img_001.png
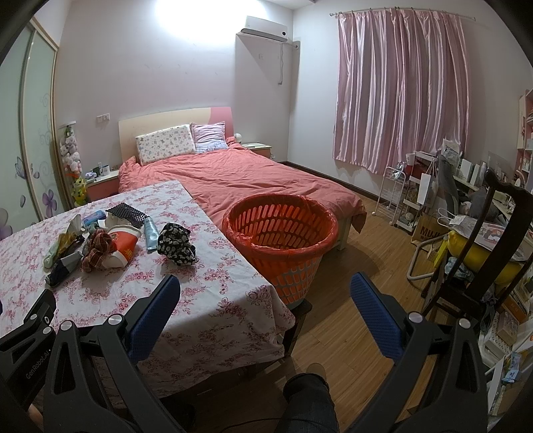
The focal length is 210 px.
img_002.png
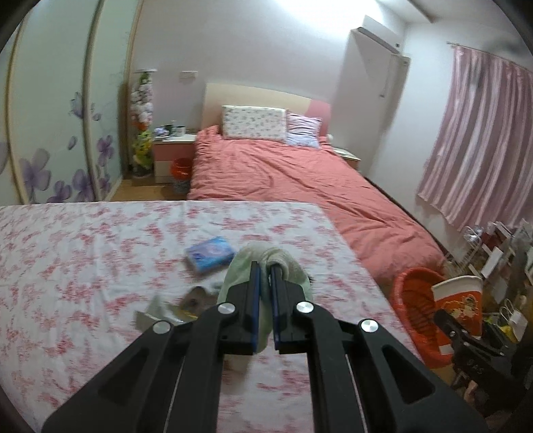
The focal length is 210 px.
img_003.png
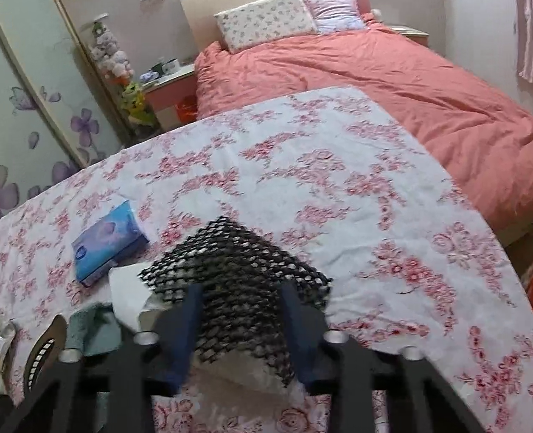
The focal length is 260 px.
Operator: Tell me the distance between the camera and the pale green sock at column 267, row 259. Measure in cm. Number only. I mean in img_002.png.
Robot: 11
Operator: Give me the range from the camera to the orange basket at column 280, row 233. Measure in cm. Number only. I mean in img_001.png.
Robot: 65
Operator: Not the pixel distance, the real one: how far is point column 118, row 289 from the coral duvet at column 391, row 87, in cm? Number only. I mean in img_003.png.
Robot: 106
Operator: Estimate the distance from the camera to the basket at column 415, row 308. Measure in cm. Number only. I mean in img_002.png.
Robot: 47
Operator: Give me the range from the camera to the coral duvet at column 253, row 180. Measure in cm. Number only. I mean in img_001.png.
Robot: 147
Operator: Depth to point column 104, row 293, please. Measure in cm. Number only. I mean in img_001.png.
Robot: 24
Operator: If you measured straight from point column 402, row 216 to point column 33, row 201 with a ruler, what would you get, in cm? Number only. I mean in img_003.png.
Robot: 53
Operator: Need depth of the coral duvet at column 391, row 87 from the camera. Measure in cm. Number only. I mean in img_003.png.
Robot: 85
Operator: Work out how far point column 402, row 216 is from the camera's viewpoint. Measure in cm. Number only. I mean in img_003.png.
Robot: 17
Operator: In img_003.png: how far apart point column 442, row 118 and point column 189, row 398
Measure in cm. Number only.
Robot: 92
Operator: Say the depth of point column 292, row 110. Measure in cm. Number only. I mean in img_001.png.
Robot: 304
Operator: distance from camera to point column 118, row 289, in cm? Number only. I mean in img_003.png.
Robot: 14
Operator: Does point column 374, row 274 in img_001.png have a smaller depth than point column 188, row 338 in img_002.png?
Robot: No.
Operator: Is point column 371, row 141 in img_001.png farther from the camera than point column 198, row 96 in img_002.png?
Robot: Yes.
